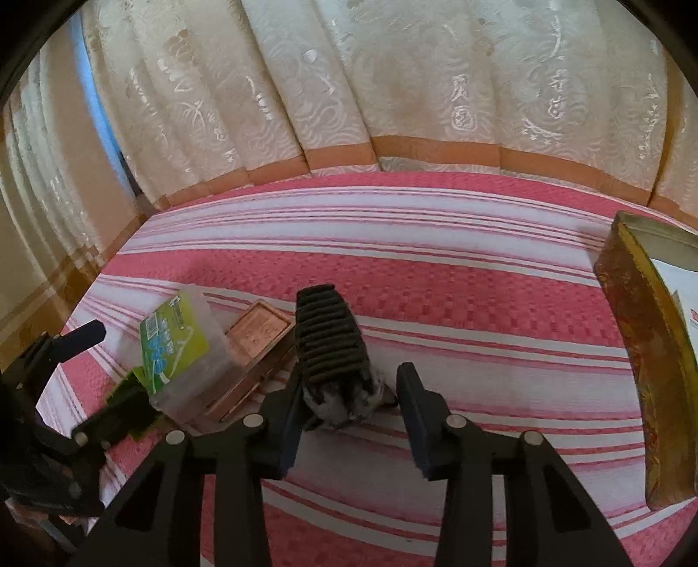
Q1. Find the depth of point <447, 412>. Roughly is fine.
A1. 80 mm

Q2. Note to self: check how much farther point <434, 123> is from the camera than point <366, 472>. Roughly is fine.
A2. 142 mm

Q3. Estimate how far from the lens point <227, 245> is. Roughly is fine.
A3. 257 mm

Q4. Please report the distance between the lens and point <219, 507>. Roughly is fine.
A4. 42 mm

